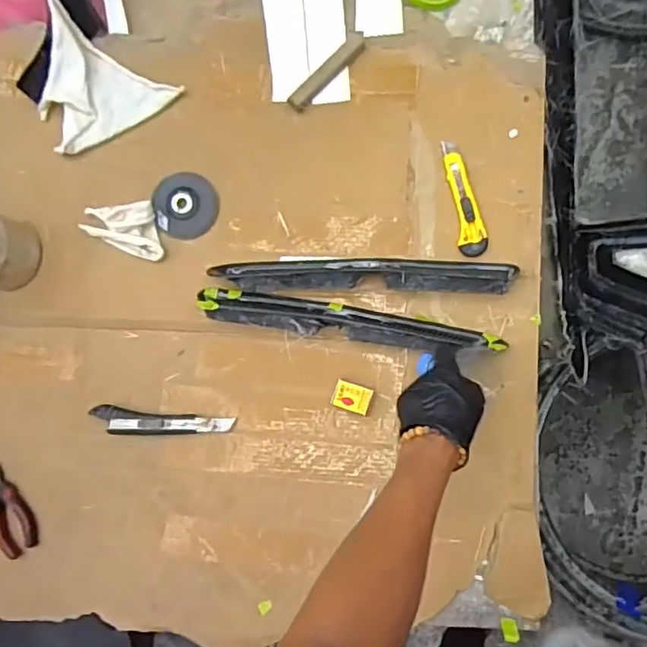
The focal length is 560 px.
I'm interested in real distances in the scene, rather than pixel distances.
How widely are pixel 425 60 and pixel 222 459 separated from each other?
24.63 inches

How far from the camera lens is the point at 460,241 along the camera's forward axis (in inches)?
29.61

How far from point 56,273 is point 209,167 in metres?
0.268

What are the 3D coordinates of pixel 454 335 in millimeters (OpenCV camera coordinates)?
(177, 19, 721)

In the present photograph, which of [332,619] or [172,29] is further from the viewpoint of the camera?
[172,29]

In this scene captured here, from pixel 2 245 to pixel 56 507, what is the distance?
1.192ft

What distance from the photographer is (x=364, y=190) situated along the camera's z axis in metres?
0.810

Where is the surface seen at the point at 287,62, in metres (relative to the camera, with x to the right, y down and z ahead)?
(-0.041, -0.367, 0.844)

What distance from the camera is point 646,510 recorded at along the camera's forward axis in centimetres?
111.1

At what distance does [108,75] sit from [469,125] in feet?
1.685

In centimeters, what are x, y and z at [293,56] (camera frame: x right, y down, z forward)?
(-3.3, -37.6, 84.4)

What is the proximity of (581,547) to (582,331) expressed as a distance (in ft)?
1.821

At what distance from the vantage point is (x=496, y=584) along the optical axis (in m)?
0.681

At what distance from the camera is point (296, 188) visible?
82.3 cm

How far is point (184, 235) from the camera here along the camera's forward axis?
2.754 ft

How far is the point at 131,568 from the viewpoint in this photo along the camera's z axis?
789 mm

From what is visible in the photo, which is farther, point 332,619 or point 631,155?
point 631,155

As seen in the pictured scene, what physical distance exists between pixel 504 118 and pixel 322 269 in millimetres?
325

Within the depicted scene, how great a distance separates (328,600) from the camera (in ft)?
1.229

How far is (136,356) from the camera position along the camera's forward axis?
2.759 feet

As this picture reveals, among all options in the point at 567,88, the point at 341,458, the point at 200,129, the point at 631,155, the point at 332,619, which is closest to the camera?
the point at 332,619

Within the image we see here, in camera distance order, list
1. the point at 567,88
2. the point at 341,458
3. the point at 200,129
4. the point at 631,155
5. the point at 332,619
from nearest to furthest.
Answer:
the point at 332,619
the point at 341,458
the point at 200,129
the point at 567,88
the point at 631,155

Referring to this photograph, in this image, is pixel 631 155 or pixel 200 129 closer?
pixel 200 129
